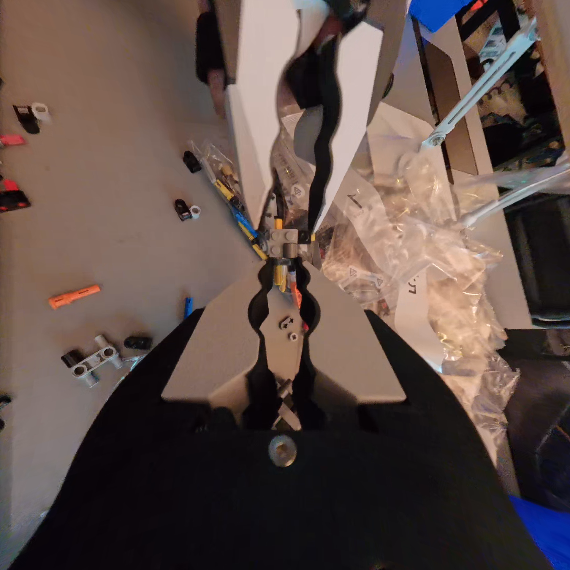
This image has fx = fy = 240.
Prompt: Guess how far the table near column 108, row 77 is from the lens.
Options: 63 cm | 18 cm | 118 cm | 34 cm
Response: 18 cm

Prompt: which is nearer, point column 339, row 522 or point column 264, row 115
Options: point column 339, row 522 | point column 264, row 115
Response: point column 339, row 522

Prompt: Is it the case that point column 563, row 309 is closer to the camera than point column 100, row 377?
Options: No | Yes
Response: No

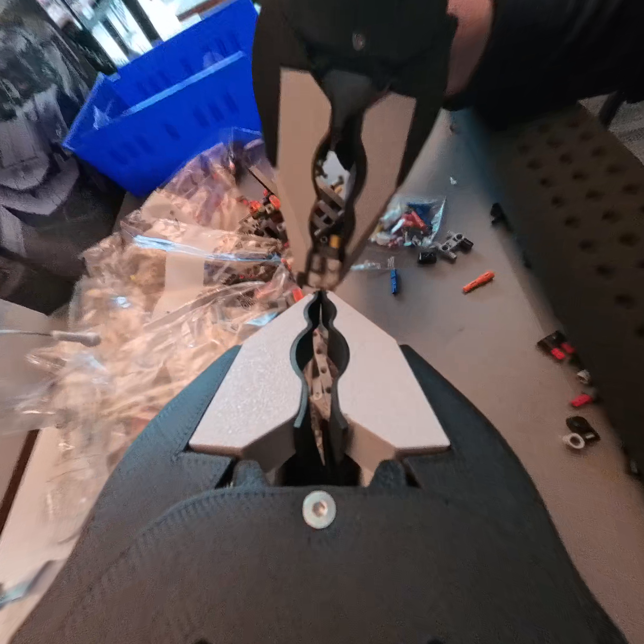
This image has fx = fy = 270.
Prompt: Guess how far point column 635, row 639 is from the lens.
Options: 13 cm | 7 cm | 4 cm | 2 cm
Response: 13 cm

Prompt: which is nearer, point column 93, row 41 or point column 225, row 421
Options: point column 93, row 41 | point column 225, row 421
Response: point column 225, row 421

Prompt: Is it the case that point column 155, row 229 is closer to the camera than point column 586, row 506?
Options: No | Yes
Response: No

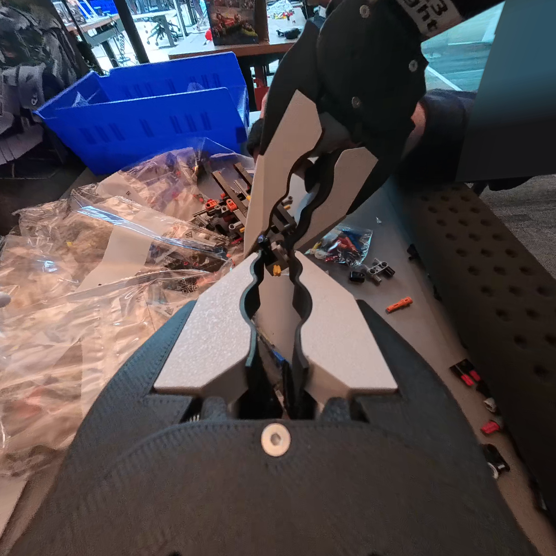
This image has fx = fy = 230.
Prompt: Guess how far the bags near column 99, row 246 is from the lens.
Options: 26 cm | 55 cm
Response: 26 cm

Prompt: which is nearer, point column 265, row 394 or the blue bin near column 144, row 120
Options: point column 265, row 394 | the blue bin near column 144, row 120
Response: point column 265, row 394

Prompt: Is it the case that point column 150, row 236 is closer to the camera than point column 331, row 84?
Options: Yes | No
Response: No

